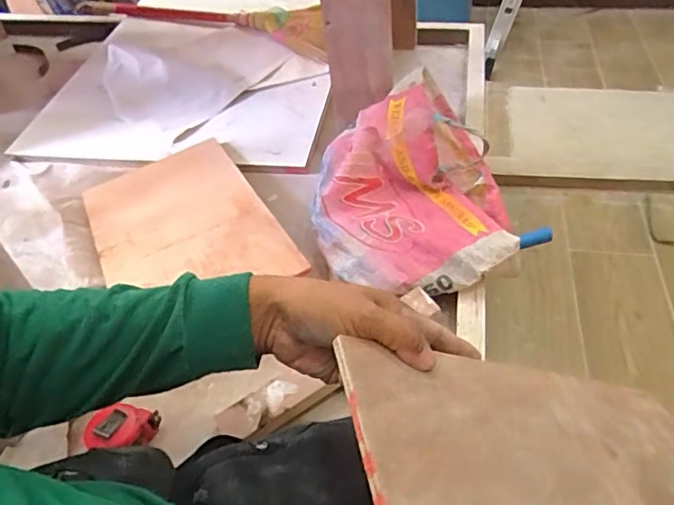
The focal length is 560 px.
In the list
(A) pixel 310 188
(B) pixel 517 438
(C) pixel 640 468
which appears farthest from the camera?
(A) pixel 310 188

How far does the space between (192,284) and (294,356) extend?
9.8cm

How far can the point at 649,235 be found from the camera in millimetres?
1371

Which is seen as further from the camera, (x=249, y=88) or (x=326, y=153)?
(x=249, y=88)

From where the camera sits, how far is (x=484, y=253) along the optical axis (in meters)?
0.710

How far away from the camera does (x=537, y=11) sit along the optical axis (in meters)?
2.481

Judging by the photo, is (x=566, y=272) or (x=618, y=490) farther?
(x=566, y=272)

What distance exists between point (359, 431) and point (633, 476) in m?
0.279

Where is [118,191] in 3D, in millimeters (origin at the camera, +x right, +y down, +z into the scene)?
(-377, -106, 998)

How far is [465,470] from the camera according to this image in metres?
0.367

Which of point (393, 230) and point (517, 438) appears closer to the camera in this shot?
point (517, 438)

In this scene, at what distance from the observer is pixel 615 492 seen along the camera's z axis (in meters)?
0.436

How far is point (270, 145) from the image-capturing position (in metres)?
1.052

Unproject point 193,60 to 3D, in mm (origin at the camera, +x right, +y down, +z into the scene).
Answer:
(-320, -431, 1275)

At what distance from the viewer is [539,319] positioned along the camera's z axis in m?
1.190

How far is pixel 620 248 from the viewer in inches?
52.88

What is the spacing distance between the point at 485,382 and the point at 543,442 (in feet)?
0.211

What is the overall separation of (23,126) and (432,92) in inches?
36.04

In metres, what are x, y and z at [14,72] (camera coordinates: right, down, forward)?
(-0.798, -0.448, 1.449)

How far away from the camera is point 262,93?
1.183 metres

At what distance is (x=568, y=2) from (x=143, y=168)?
2270 millimetres

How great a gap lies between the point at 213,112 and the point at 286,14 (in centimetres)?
41.2

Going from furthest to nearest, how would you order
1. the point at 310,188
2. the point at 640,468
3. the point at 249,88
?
the point at 249,88, the point at 310,188, the point at 640,468
